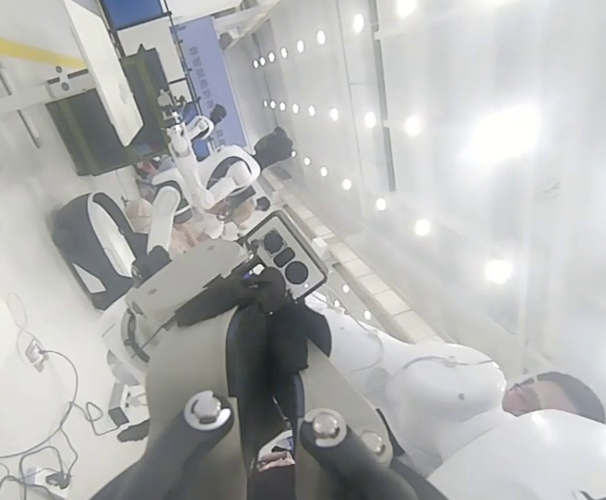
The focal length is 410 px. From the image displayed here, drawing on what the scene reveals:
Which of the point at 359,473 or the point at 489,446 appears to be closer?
the point at 359,473

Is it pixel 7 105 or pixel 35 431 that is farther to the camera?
pixel 7 105

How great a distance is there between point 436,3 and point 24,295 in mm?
5165

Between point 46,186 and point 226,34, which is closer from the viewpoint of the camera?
point 46,186

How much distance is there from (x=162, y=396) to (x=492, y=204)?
5.431 m

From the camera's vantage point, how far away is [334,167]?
24.739ft

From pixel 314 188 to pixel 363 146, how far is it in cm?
128.6

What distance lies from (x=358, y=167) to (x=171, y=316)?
7.041m

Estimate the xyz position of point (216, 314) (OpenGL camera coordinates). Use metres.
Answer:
(-0.029, -0.023, -0.133)

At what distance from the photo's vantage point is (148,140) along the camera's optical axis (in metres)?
2.924

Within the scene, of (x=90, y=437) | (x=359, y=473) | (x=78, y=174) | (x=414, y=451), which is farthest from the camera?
(x=78, y=174)

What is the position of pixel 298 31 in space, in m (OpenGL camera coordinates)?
(-0.130, 3.333, -7.306)

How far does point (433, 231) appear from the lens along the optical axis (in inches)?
232.84

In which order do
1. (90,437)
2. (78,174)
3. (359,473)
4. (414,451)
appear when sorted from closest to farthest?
(359,473) → (414,451) → (90,437) → (78,174)

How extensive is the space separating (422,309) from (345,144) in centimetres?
297.6

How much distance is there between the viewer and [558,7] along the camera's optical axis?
414.0cm

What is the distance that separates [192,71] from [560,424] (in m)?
6.876

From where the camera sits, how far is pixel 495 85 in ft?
15.595

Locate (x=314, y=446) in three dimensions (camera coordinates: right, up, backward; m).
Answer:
(0.002, -0.042, -0.080)

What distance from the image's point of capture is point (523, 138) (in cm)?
460.7

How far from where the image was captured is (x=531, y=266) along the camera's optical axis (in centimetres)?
478.3

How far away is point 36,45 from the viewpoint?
315.8 centimetres

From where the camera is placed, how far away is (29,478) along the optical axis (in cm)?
132.0
